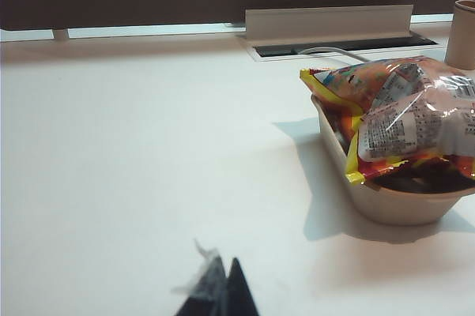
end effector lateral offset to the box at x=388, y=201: 10.5cm right.
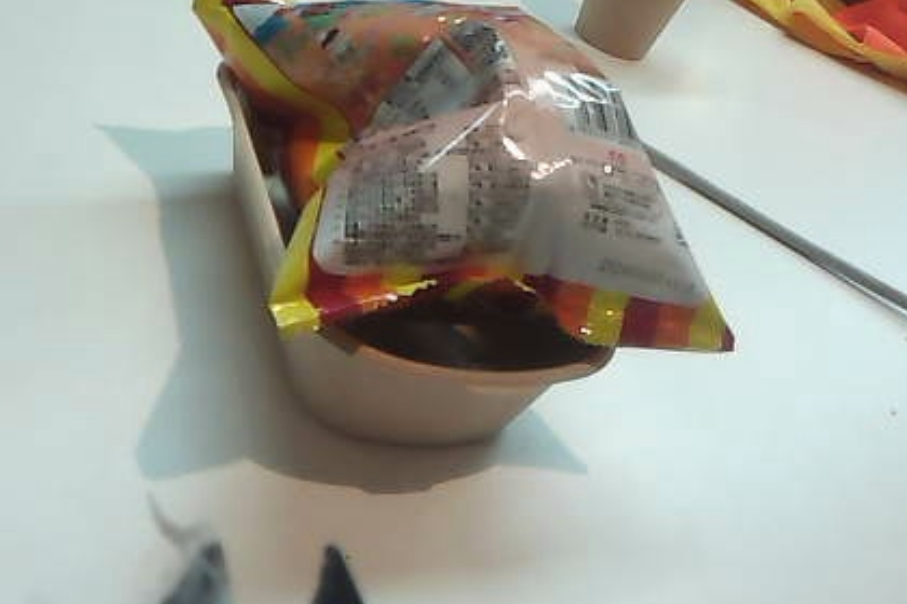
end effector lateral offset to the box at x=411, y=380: 2.1cm right.
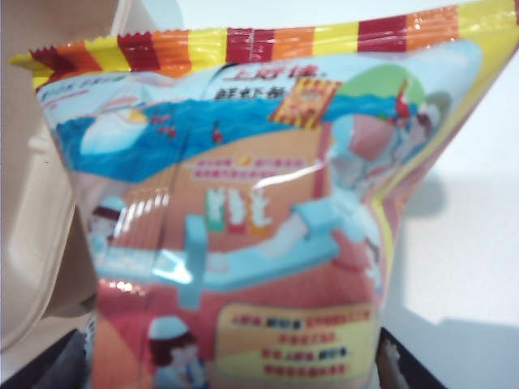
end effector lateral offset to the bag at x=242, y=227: 0.5cm right.
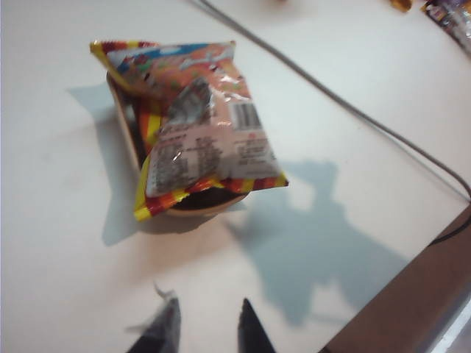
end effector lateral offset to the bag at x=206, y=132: 2.0cm left.
